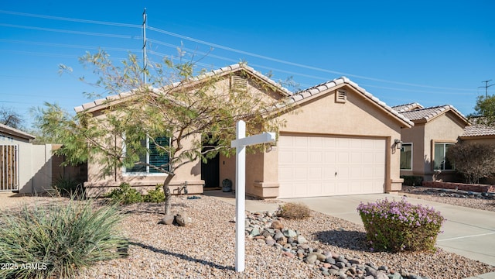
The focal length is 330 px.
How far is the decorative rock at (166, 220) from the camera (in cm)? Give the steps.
Edge pixels: (159, 221), (174, 221)
Real size: about 33.3 cm
Size in the image = 174 - 159 = 15 px
Depth = focal length * real size / size in the image = 330 * 33.3 / 15 = 732.6 cm
